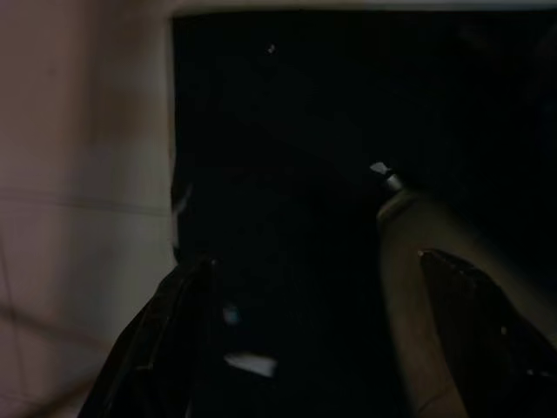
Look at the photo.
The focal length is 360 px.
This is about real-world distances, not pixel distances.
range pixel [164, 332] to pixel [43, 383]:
98.6 cm.
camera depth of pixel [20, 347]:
81.8 cm.
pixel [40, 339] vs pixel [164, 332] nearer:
Pixel [164, 332].
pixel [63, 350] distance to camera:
79.7 cm.
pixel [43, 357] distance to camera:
81.0 cm.
